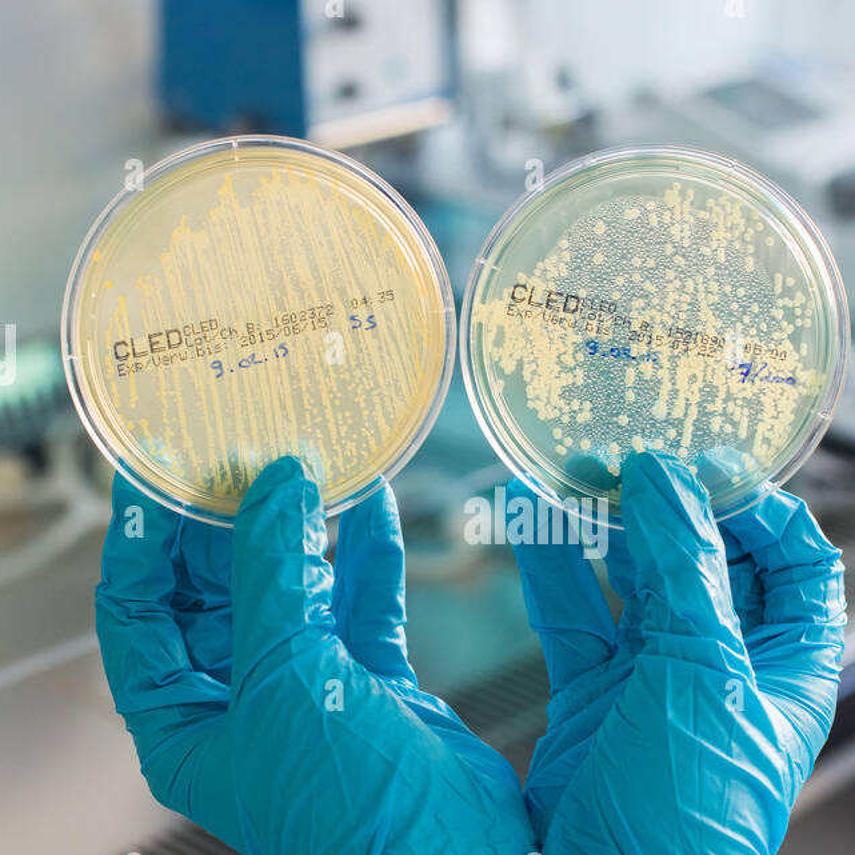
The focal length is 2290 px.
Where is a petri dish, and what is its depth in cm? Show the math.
Position in the image: (256, 324)
Edges: (63, 354), (448, 295)
Span in the image = √((448 - 63)² + (354 - 295)²) = 389 px
Physical span ≈ 9.3 cm
Distance from the camera = focal length · physical span / span in the image = 2290 · 9.3 / 389 = 54.7 cm
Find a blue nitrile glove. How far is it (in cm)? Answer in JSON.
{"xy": [680, 766], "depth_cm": 52.3}
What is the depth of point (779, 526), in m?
0.589
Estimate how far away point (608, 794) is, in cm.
52.9
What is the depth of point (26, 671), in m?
0.718
